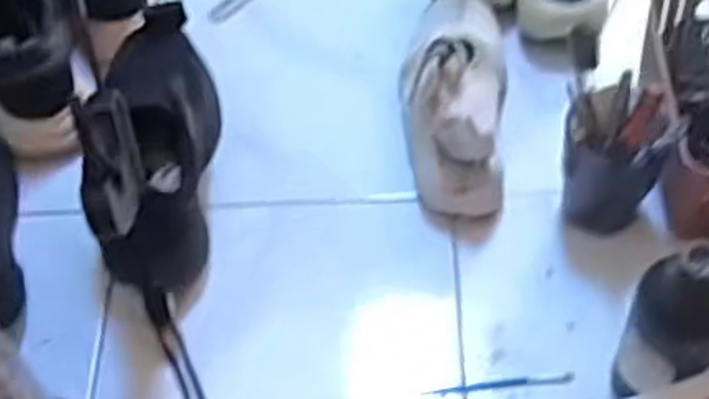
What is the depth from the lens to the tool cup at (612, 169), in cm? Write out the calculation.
Edges: (616, 84), (616, 233)
Physical size across the view ≈ 12.4 cm
Size in the image = 233 − 84 = 149 px
Focal length ≈ 910 px
Depth = focal length × physical size / size in the image = 910 × 12.4 / 149 = 75.7 cm
